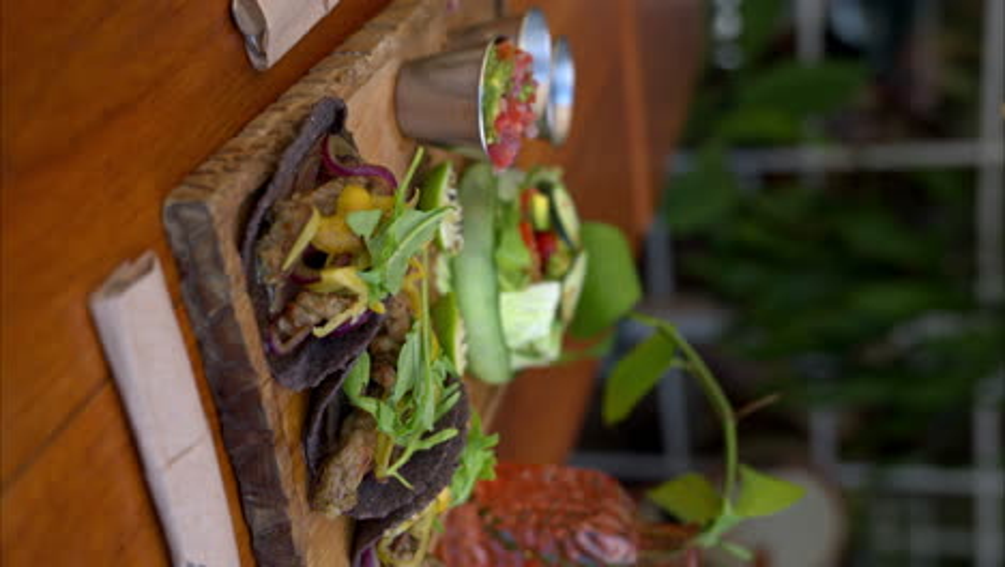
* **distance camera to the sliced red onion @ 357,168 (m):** 0.891
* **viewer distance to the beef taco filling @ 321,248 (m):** 0.848
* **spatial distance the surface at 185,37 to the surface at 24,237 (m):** 0.146
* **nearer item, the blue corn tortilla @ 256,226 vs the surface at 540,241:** blue corn tortilla @ 256,226
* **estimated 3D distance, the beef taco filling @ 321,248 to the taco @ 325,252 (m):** 0.015
